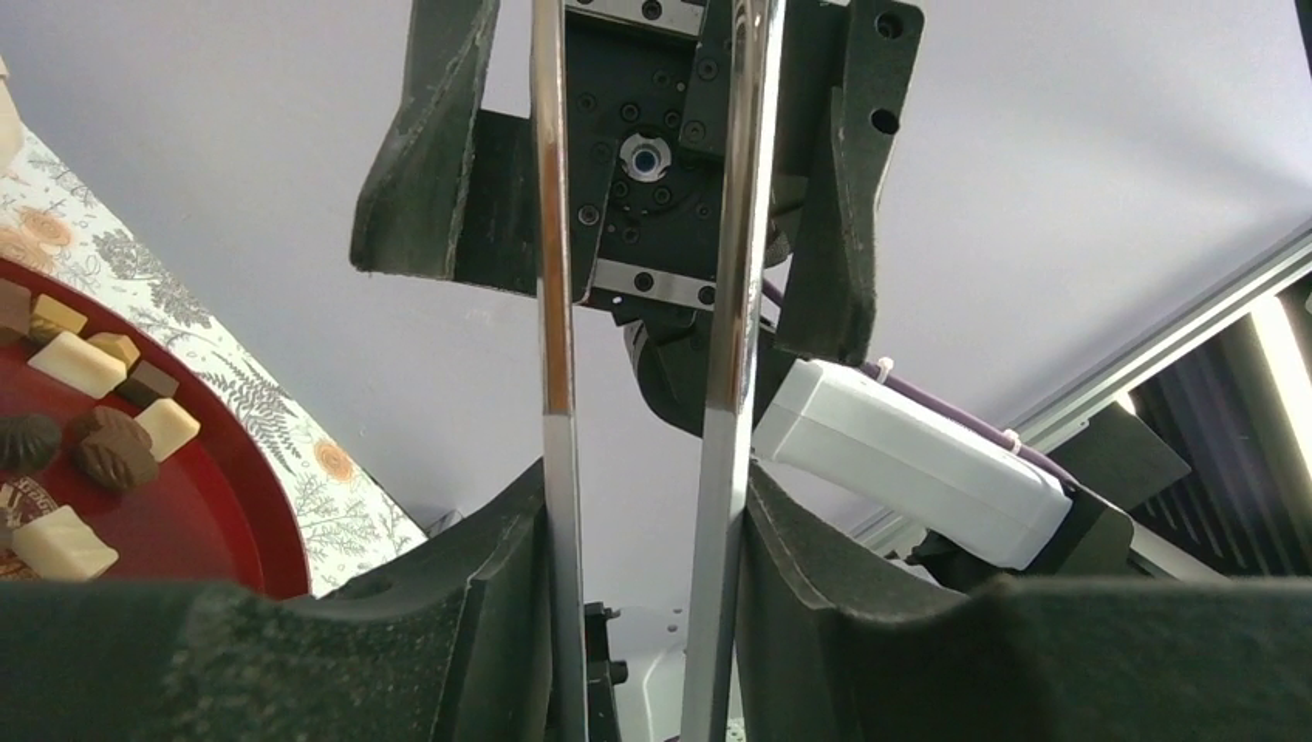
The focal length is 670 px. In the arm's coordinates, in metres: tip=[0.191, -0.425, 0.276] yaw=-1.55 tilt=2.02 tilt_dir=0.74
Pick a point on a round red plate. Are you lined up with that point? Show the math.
Round red plate: at (203, 526)
Going straight down, the gripper lands at: (650, 461)
Error right in the picture ≈ -0.092 m
Error up in the picture ≈ 0.229 m (as if seen from straight overhead; perspective puts the point's pixel below the landing spot)
Picture right, in the arm's axes = (cos(yaw), sin(yaw)) = (cos(-1.55), sin(-1.55)) = (0.021, -1.000)
Picture up, in the arm's axes = (-sin(yaw), cos(yaw)) = (1.000, 0.021)
Move = error right × picture right + error up × picture up = -0.092 × (0.021, -1.000) + 0.229 × (1.000, 0.021) = (0.227, 0.097) m
Goal = tip + move = (0.191, -0.425) + (0.227, 0.097) = (0.418, -0.328) m
Distance to move = √(0.227² + 0.097²) = 0.247 m
Lined up (within 0.02 m)? 0.247 ≥ 0.02, so no
